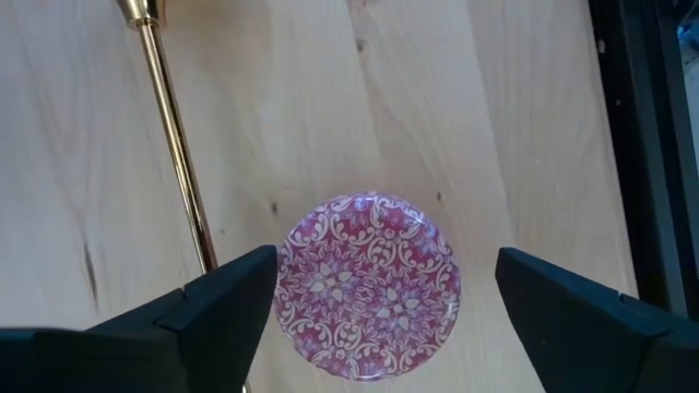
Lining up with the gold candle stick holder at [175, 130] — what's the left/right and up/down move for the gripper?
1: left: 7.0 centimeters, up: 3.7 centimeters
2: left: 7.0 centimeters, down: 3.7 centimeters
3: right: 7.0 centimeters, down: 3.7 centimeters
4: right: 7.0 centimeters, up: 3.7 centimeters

1

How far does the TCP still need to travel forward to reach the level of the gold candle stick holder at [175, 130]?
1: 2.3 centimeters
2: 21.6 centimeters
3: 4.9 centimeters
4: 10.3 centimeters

1

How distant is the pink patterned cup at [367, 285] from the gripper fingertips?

1.0 centimeters

